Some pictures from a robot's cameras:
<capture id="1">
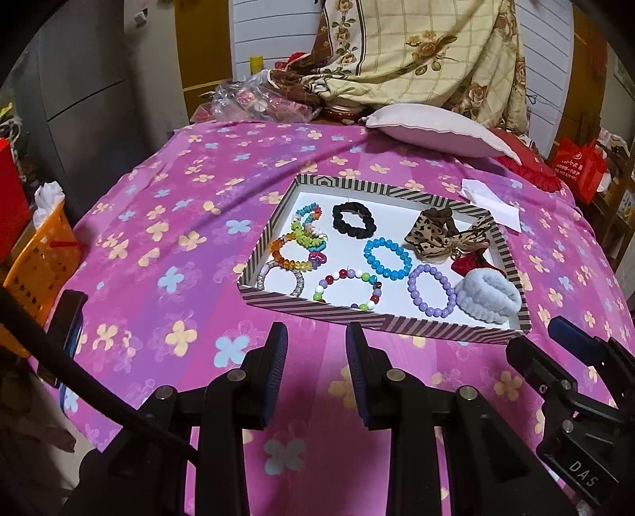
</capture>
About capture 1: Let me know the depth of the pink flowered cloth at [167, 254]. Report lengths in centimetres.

Depth: 30.5 cm.

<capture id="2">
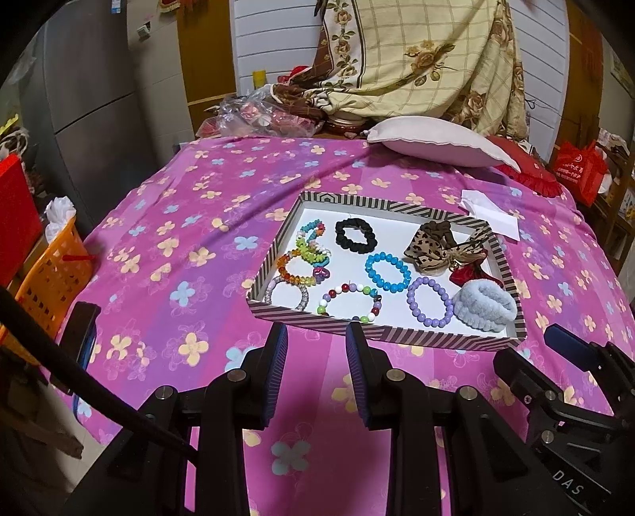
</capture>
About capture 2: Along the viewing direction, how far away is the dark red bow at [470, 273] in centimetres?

About 30.0 cm from the camera.

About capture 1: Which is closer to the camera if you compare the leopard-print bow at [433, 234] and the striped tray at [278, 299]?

The striped tray is closer.

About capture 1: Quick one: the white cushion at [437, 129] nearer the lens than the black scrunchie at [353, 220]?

No.

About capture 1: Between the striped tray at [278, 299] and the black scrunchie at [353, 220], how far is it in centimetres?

roughly 18.0 cm

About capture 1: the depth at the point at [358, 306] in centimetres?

It's 26.1 cm away.

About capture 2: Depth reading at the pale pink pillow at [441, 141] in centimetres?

Around 46.4 cm.

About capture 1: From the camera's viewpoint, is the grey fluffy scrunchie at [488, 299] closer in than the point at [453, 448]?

No.

